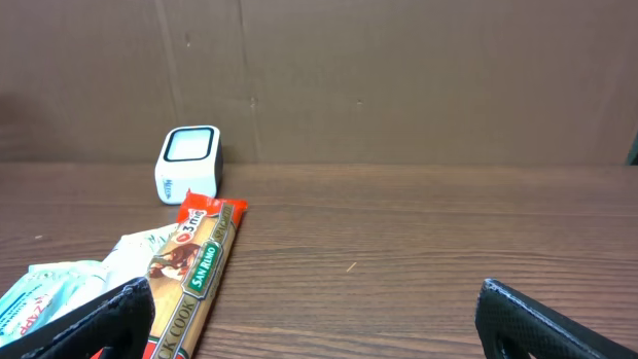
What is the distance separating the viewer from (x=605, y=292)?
34.3 cm

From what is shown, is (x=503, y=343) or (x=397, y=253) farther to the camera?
(x=397, y=253)

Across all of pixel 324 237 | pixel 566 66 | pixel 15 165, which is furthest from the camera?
pixel 15 165

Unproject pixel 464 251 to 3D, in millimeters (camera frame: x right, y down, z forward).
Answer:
(176, 87, 406)

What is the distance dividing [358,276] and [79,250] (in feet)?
1.16

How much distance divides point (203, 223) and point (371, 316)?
8.51 inches

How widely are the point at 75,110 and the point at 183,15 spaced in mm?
306

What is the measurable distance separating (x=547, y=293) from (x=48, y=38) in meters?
0.85

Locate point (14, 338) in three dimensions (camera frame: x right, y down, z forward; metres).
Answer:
(-0.249, 0.131, 0.269)

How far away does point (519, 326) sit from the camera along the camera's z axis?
3.02 inches

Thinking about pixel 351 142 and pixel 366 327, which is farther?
pixel 351 142

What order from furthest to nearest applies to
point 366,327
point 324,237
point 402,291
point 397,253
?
point 324,237
point 397,253
point 402,291
point 366,327

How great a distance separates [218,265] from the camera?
0.35 m

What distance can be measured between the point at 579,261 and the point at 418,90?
34.2 centimetres

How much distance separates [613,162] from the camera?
618 mm

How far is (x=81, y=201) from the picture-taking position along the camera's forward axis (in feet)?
1.77

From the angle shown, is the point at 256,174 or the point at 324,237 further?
the point at 256,174

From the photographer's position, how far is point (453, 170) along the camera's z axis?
615 millimetres

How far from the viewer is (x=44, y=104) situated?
0.65 meters

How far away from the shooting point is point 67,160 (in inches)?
27.64

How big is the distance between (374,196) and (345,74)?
0.720 feet

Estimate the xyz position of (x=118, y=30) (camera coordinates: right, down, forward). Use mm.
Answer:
(-351, -262, 572)

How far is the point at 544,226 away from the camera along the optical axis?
448 millimetres
